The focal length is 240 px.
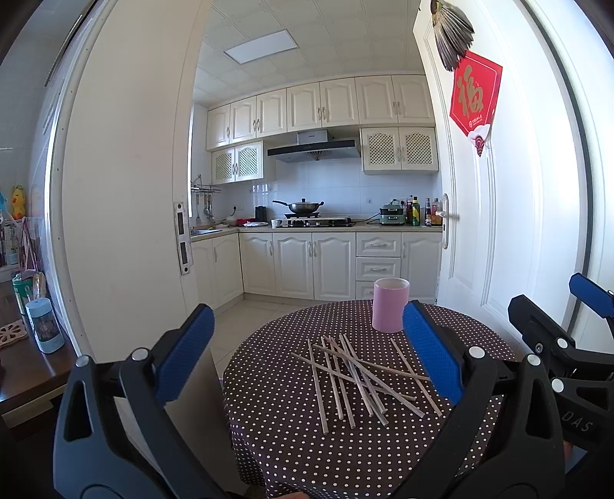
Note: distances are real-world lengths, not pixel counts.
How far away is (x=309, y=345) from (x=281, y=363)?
0.245 feet

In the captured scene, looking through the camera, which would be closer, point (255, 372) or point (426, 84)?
point (255, 372)

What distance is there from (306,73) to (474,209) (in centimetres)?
204.6

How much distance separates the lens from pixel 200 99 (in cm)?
220.7

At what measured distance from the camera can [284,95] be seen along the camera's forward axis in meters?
2.164

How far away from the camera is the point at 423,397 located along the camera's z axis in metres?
0.257

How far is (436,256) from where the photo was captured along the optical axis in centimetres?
179.7

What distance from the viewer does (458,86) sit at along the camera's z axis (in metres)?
0.607

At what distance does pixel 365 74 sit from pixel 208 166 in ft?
6.785

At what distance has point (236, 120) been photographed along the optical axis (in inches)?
93.59

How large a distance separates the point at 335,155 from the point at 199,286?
1777 mm

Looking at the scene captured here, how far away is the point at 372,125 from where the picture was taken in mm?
1993

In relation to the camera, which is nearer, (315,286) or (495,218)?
(495,218)

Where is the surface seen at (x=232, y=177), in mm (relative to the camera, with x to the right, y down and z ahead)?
(-893, -690, 2616)

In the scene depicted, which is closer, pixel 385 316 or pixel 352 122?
pixel 385 316

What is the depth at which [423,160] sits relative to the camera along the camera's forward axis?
6.408 feet

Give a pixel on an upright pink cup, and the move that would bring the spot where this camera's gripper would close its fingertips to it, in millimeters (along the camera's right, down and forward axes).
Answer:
(390, 310), offset (170, 120, 329)

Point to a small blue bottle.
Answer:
(44, 324)

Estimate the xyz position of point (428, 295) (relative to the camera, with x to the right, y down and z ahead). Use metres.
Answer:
(1.059, 0.522, 1.860)

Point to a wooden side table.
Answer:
(27, 369)

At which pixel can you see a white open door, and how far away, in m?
[491, 230], 0.559 m

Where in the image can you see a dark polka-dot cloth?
(292, 434)
